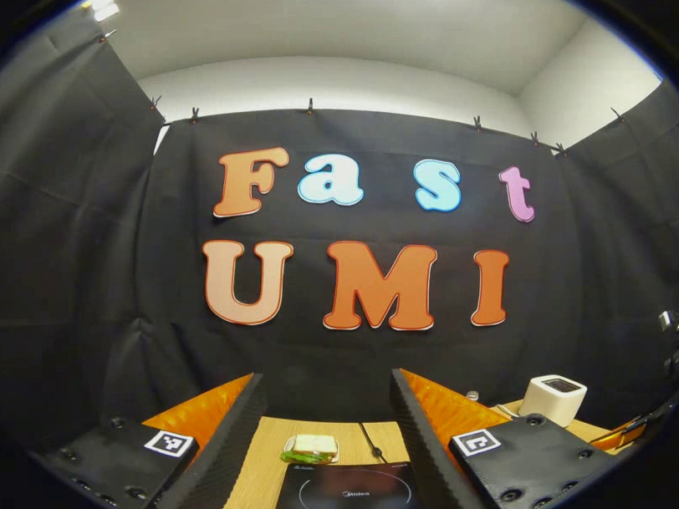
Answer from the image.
[INFO] greater camera distance (point x=503, y=119, point x=428, y=430): point x=503, y=119
[INFO] d(point x=324, y=63, point x=229, y=421) (cm): 319
[INFO] depth reading for point x=368, y=156 (cm): 111
[INFO] point x=324, y=63 depth from viewpoint (cm): 217
